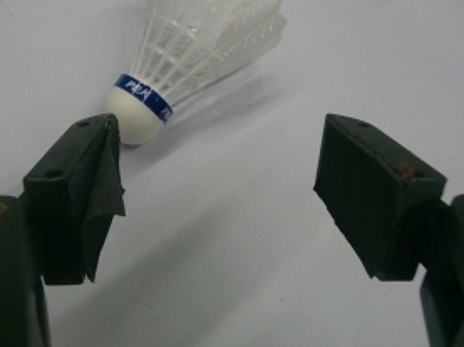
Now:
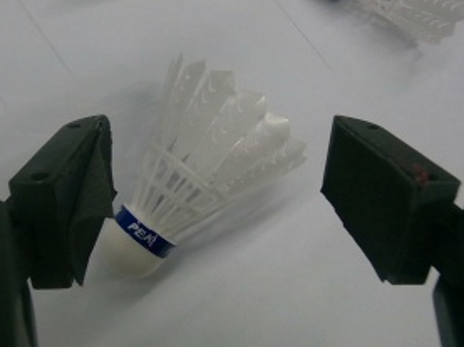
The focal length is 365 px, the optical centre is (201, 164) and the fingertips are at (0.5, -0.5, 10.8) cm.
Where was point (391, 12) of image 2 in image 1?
out of view
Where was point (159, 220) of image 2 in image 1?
[159, 82]
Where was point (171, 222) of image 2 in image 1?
[170, 84]
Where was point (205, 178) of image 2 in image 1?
[206, 46]
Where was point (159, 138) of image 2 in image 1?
[162, 10]
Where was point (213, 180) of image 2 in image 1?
[213, 48]
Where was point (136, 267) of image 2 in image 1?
[139, 128]
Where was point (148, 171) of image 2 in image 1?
[150, 41]
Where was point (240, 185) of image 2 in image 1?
[234, 55]
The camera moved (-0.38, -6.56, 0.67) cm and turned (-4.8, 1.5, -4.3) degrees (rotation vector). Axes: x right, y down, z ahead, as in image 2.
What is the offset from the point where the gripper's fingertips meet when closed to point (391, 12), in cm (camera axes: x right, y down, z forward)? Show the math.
Match in image 1: out of view, so can't triangulate
Depth by eye ≈ 20.0 cm
Right of the camera = (x - centre x) · depth / focal length = (391 - 201) · 20.0 / 365 = 10.4 cm
Down from the camera = (y - centre y) · depth / focal length = (12 - 164) · 20.0 / 365 = -8.3 cm
Offset = (right, down, depth) - fingertips = (10.4, -8.3, 20.0) - (0.5, -0.5, 10.8) = (9.9, -7.8, 9.2) cm
Would closing now pinch that exact spot? no
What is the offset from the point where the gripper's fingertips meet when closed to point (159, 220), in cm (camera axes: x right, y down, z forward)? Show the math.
Match in image 1: (159, 82)
Lens distortion: small
With the camera's turn undone = (159, 82) rotated by (4.8, -1.5, 4.3) degrees = (156, 45)
Shift in y = 45 - 220 = -175 px
Pixels from centre = 45 - 164 = -119 px
Depth = (focal length · move down - pixels from centre · move ahead) / shift = (365 · (-6.56) - (-119) · 0.67) / (-175) = (-2394.4 - (-79.73)) / (-175) = -2314.67 / (-175) = 13.2 cm
Right of the camera = (x - centre x) · depth / focal length = (159 - 201) · 13.2 / 365 = -1.5 cm
Down from the camera = (y - centre y) · depth / focal length = (220 - 164) · 13.2 / 365 = 2.0 cm
Offset = (right, down, depth) - fingertips = (-1.5, 2.0, 13.2) - (0.5, -0.5, 10.8) = (-2.0, 2.5, 2.4) cm
Would closing now pinch that exact spot? no
